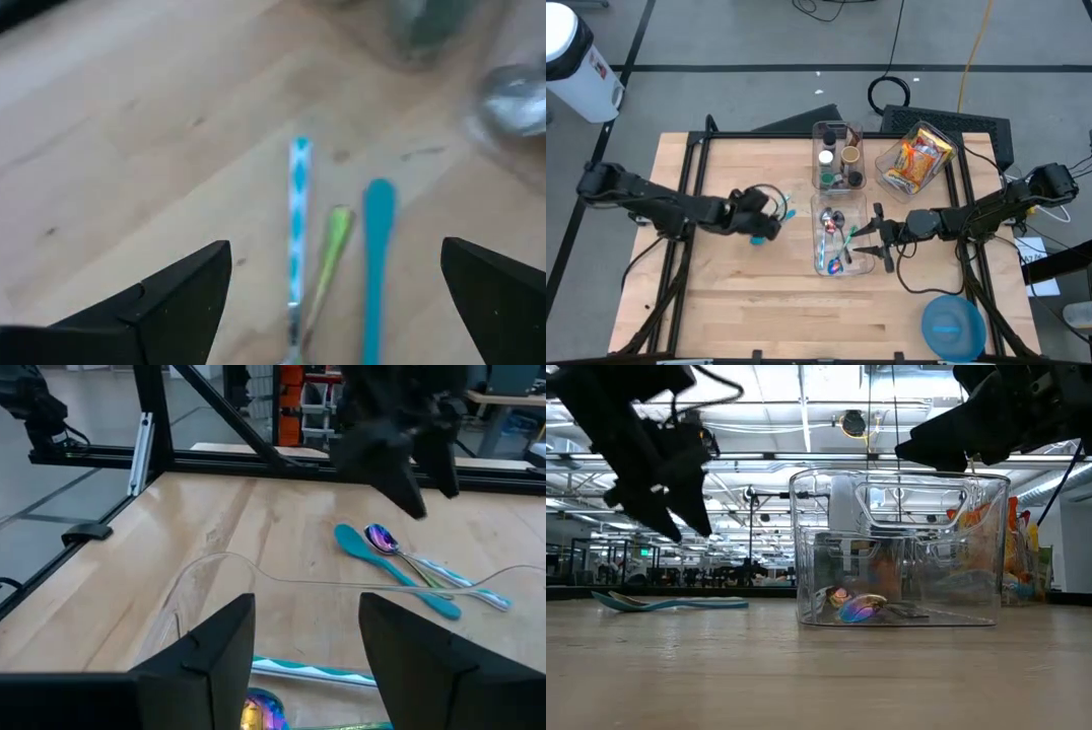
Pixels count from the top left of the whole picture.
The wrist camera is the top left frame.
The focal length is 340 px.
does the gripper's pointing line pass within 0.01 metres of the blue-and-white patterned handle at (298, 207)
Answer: Nope
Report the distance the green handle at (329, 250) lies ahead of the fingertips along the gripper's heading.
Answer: 0.072 metres
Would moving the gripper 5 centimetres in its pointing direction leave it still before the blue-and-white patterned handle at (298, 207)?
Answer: Yep
